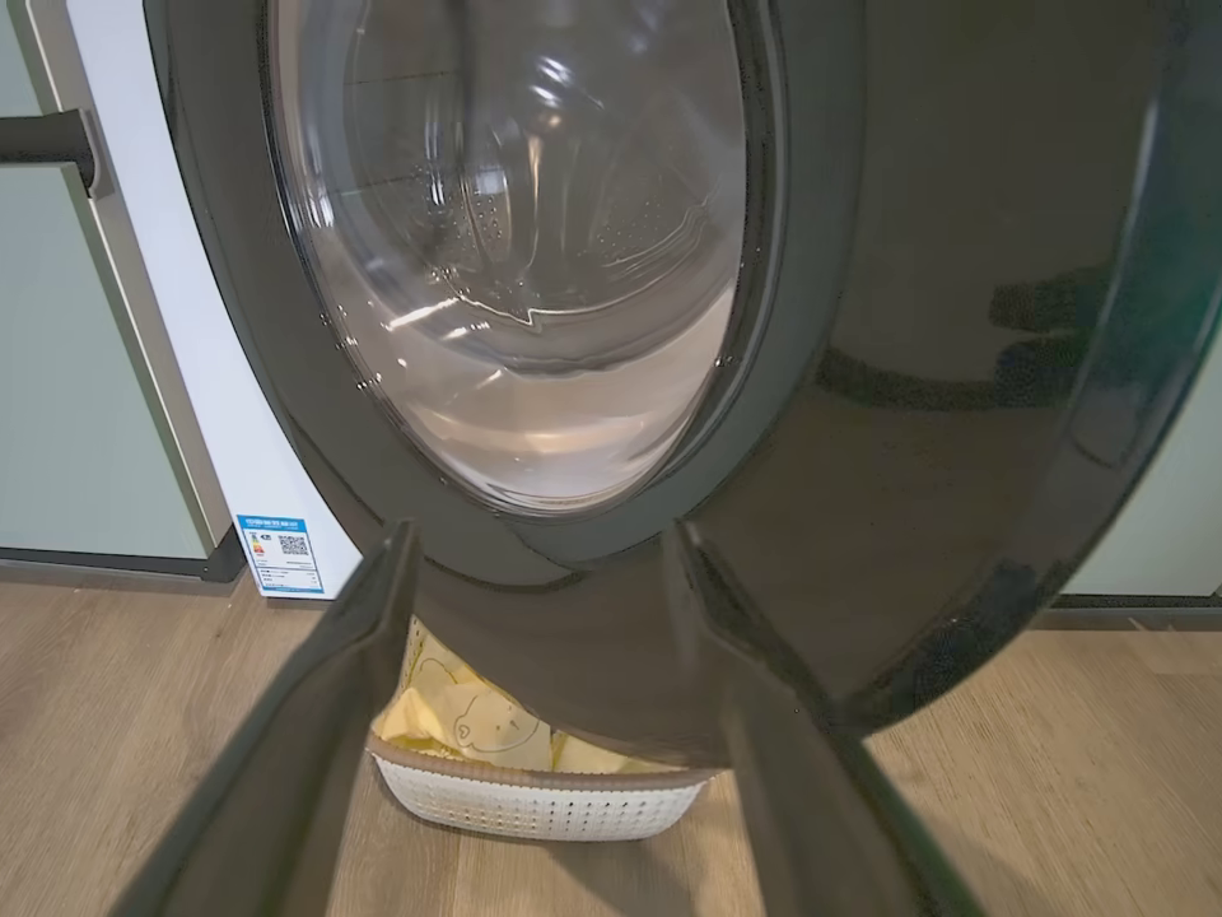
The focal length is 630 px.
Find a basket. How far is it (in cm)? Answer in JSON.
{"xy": [463, 794], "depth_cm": 43.9}
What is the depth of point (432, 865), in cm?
50.0
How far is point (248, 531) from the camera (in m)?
0.622
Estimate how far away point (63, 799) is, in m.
0.541
